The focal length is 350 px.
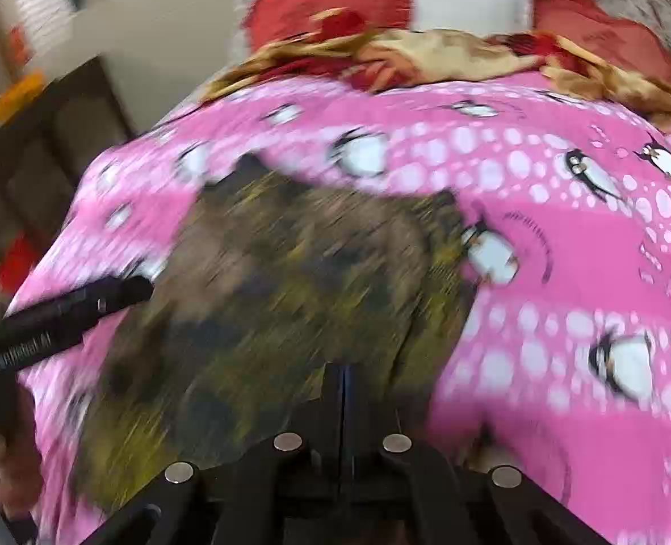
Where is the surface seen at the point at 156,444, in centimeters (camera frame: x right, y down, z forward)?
(-10.1, 9.4, 16.0)

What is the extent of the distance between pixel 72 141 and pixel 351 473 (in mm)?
2388

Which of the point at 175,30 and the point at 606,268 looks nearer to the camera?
the point at 606,268

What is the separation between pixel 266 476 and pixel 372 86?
1.221 ft

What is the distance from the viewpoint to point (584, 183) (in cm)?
19.7

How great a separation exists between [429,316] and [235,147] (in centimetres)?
26.0

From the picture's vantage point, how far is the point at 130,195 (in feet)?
1.204

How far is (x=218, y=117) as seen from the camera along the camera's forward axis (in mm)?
379

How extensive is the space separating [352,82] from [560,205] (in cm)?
26.5

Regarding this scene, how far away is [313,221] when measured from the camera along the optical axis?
0.232 meters

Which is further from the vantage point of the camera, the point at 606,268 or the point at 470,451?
the point at 606,268

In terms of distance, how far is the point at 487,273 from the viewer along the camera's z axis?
0.667 feet

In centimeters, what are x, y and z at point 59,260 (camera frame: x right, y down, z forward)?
(-32.6, -1.7, 31.7)

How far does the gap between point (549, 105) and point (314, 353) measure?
298 mm

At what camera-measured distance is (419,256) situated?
0.197 m

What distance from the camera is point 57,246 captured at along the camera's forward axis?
34.1cm

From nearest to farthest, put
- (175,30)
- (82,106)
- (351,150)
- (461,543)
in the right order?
(461,543)
(351,150)
(175,30)
(82,106)

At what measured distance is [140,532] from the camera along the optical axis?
1.88 inches

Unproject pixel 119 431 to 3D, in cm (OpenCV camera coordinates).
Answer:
(-13.5, 9.6, 16.9)

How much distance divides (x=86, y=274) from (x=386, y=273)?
31.0 cm

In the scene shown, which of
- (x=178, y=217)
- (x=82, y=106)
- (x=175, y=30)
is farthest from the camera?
(x=82, y=106)

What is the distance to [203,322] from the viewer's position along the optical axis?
20.2 centimetres

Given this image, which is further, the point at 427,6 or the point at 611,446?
the point at 427,6
